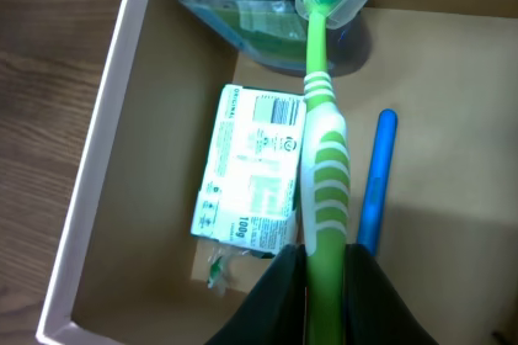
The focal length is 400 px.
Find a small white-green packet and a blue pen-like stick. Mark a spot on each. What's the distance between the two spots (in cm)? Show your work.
Small white-green packet: pixel (245, 205), depth ≈ 21.2 cm
Blue pen-like stick: pixel (368, 233), depth ≈ 21.5 cm
Difference in the image plane ≈ 6.8 cm
Depth difference = 21.5 − 21.2 = 0.3 cm
Straight-line distance = √(difference in the image plane² + depth difference²) = √(6.8² + 0.3²) = 6.8 cm
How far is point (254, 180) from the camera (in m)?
0.214
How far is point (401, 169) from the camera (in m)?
0.224
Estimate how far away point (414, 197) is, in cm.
22.0
